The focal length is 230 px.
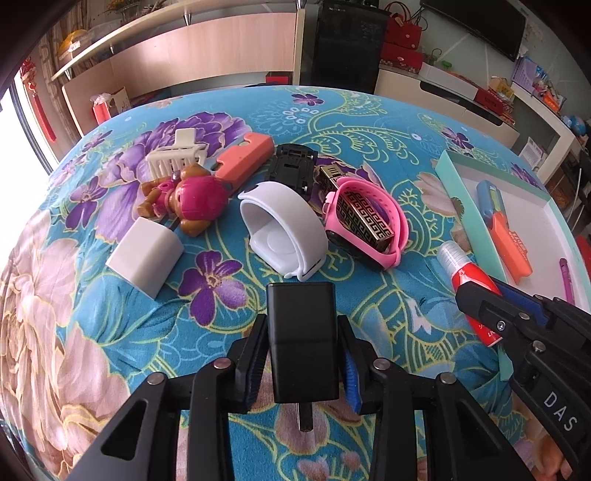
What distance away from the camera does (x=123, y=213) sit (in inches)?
6.23

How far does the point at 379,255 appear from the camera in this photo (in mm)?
133

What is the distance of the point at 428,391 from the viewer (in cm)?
6.2

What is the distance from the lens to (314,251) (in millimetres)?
120

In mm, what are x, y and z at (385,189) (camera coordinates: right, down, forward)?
(78, -65, 188)

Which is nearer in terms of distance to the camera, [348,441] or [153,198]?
[348,441]

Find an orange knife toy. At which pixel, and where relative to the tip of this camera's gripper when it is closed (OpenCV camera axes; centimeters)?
(244,155), offset (-4.5, -12.0, 3.7)

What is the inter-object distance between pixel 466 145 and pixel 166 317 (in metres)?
0.436

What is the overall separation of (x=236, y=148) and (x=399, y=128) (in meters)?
0.218

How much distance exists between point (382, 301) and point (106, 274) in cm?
20.2

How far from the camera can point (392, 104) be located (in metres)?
0.286

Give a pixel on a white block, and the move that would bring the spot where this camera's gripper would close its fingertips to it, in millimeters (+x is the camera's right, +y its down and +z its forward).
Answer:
(146, 257), offset (-91, -37, -18)

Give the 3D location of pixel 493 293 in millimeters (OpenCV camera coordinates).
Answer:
(104, 17, 88)

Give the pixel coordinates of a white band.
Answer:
[281,229]

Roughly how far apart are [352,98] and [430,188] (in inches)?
7.74

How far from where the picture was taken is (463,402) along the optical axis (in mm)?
48

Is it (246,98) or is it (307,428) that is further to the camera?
(246,98)

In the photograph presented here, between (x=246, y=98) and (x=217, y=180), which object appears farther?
(x=246, y=98)

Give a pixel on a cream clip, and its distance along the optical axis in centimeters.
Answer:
(177, 155), 15.7 centimeters

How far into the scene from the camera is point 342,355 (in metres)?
0.086

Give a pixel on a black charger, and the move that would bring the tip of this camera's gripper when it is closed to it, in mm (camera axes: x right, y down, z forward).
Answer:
(301, 333), offset (1, -7, -45)

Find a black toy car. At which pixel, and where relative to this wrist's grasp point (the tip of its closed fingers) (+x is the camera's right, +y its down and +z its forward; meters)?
[292, 167], offset (-0.005, -0.105, 0.029)

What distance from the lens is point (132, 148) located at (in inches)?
8.16
